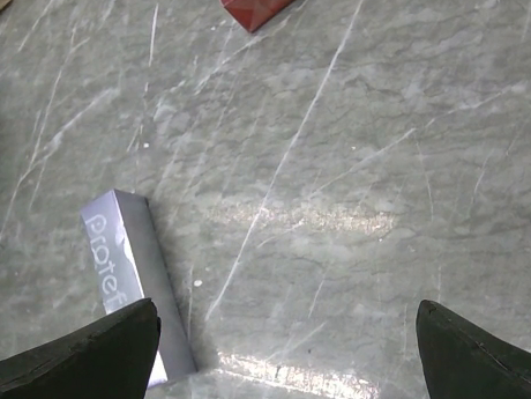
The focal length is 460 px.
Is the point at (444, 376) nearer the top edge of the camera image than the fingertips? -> No.
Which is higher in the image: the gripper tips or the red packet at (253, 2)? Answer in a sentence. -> In the image, the red packet at (253, 2) appears higher than the gripper tips.
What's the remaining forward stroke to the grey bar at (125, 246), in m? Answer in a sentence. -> In the gripper's forward direction, the gap from the tips to the grey bar at (125, 246) measures 0.163 m.
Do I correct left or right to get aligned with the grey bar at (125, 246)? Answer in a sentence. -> Measured against the claw, the grey bar at (125, 246) lies left.
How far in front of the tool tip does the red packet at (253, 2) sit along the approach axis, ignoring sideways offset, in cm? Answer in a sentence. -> Counting only the direction the gripper points, the red packet at (253, 2) is ahead of the jaw tips by 30.0 cm.
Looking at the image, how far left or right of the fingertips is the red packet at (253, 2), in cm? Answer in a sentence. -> Measured left/right from the fingertips, the red packet at (253, 2) sits 3.6 cm left.
